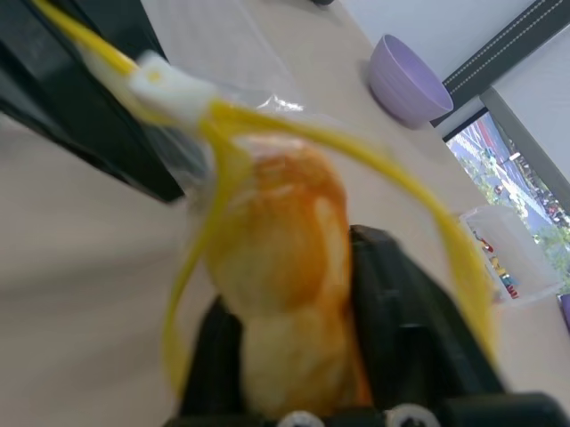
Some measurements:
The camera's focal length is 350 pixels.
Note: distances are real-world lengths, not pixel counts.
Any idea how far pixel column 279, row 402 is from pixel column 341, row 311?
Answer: That's roughly 1.9cm.
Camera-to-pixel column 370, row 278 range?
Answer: Somewhere near 6.4cm.
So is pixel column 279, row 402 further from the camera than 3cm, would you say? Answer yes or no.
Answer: Yes.
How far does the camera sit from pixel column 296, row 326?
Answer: Somewhere near 6.3cm.
